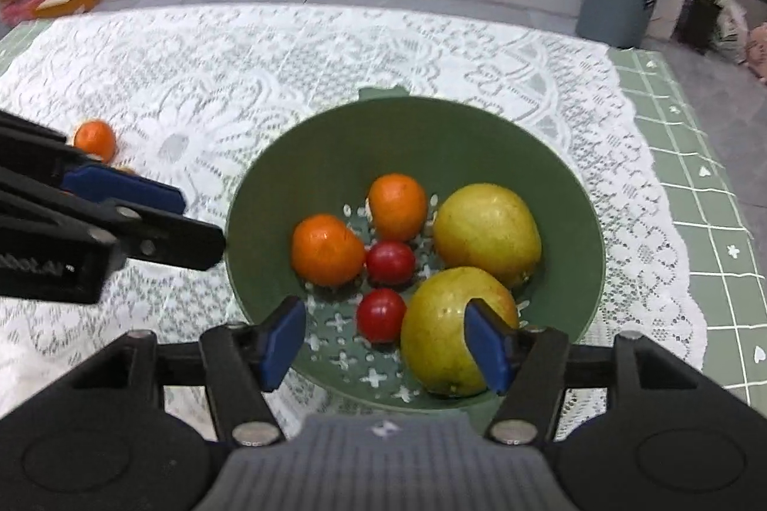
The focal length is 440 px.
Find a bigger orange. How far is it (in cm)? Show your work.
Location: (328, 256)
Endpoints: (298, 225), (351, 280)
Size in the image = sqrt((351 - 298)^2 + (280 - 225)^2) = 76 px
Physical size: about 4.6 cm
Distance = focal length * physical size / size in the image = 440 * 4.6 / 76 = 26.6 cm
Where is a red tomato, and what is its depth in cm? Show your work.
Location: (381, 314)
Endpoints: (372, 343), (387, 289)
Size in the image = sqrt((387 - 372)^2 + (343 - 289)^2) = 56 px
Physical size: about 3.2 cm
Distance = focal length * physical size / size in the image = 440 * 3.2 / 56 = 25.1 cm
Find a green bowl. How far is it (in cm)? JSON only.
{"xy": [325, 163], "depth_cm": 28.5}
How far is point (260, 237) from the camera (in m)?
0.24
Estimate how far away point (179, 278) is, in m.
0.28
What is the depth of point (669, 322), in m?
0.27
